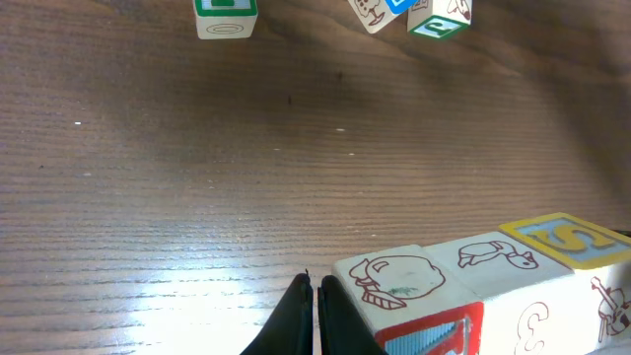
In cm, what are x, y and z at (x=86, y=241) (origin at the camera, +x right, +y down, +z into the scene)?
(-12.2, 3.3, 16.7)

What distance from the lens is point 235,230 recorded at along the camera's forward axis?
0.192m

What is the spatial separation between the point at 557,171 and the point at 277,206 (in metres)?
0.249

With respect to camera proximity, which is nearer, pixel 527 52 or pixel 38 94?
pixel 38 94

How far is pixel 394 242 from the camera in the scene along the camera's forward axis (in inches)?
8.97

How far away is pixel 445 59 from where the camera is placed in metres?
0.233

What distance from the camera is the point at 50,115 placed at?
0.522 feet

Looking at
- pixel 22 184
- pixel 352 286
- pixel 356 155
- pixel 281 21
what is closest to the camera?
pixel 352 286

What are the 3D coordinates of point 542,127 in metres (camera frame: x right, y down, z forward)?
(0.191, -0.043, 0.269)

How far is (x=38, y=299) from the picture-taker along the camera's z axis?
0.162 metres

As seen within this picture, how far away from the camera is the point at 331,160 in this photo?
209 mm

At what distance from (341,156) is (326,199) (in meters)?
0.030

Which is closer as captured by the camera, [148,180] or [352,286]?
[352,286]

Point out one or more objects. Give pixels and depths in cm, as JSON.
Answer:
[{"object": "blocks", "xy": [493, 271], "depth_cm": 8.6}]

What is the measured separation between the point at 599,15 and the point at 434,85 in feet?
0.639

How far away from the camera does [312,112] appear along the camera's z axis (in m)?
0.203

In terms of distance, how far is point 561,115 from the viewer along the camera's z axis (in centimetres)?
27.6

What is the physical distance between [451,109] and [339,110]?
0.090 metres
